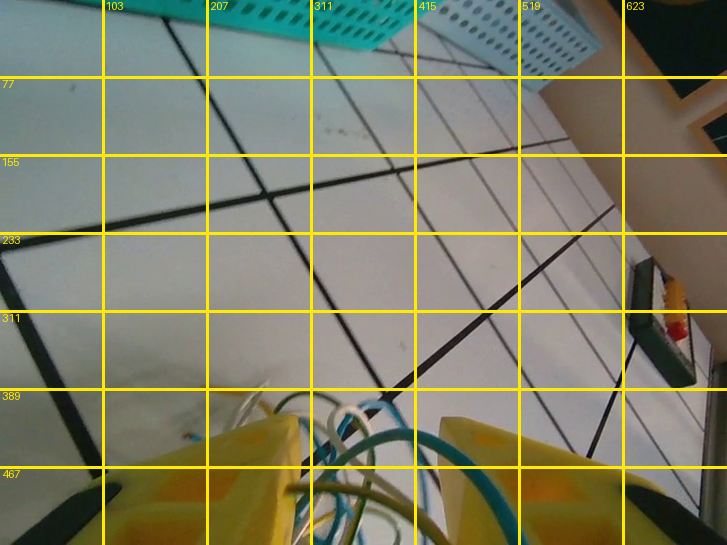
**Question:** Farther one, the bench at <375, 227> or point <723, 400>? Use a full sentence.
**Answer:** Seen from the camera, of the bench at <375, 227> and point <723, 400> the further one is point <723, 400>.

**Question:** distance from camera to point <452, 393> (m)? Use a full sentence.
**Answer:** The z-distance from the camera to point <452, 393> is 0.211 m.

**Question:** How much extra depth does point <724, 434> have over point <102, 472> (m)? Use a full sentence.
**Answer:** Subtracting the depth of point <102, 472> from that of point <724, 434> gives 0.282 m.

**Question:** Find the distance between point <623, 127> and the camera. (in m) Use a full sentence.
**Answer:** The distance between the lens and point <623, 127> is 0.577 m.

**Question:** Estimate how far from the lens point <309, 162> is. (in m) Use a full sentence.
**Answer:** Point <309, 162> is at a depth of 0.223 m.

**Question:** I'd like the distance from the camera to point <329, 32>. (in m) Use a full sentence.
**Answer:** In camera coordinates, point <329, 32> has a depth of 0.266 m.

